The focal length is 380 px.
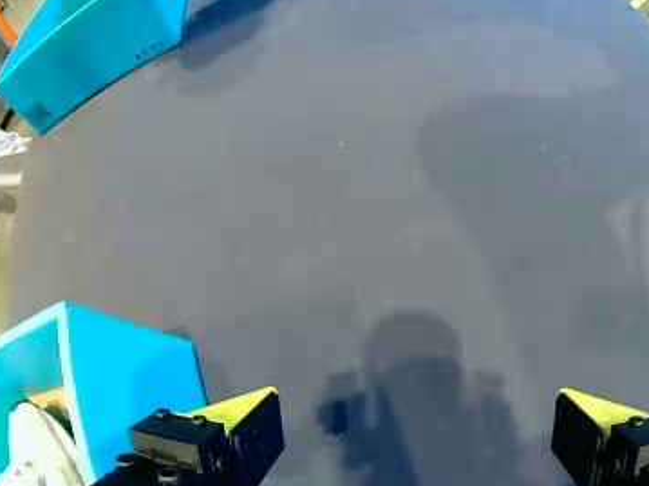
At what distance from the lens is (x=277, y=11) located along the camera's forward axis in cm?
44.7

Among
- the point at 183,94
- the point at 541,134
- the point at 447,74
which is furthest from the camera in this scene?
the point at 183,94

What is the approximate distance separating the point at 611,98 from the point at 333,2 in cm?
35.9

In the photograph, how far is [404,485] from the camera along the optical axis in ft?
0.755

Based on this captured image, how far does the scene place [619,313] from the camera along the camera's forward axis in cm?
22.9

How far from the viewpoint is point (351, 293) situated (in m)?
0.289

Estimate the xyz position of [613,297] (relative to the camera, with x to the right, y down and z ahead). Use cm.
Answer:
(22.3, 4.3, 23.5)

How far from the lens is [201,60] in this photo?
0.443 meters

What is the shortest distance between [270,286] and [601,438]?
266mm

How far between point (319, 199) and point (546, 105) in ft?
0.777

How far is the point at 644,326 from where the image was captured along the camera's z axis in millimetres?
219

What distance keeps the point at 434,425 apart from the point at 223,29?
1.722ft

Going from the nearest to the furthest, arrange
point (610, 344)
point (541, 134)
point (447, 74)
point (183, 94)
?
point (610, 344)
point (541, 134)
point (447, 74)
point (183, 94)

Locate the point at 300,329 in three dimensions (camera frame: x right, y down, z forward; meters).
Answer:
(-0.019, 0.066, 0.289)

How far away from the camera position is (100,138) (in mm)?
443

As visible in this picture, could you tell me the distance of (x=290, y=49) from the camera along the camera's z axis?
408 millimetres

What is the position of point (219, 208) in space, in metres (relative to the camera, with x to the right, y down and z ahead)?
(-0.099, -0.031, 0.347)

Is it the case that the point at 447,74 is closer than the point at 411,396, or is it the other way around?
the point at 411,396

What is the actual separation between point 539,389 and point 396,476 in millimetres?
123

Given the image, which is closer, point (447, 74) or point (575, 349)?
point (575, 349)

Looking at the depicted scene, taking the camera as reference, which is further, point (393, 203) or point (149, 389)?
point (393, 203)

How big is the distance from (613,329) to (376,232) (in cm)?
20.7

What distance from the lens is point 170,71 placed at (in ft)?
1.481
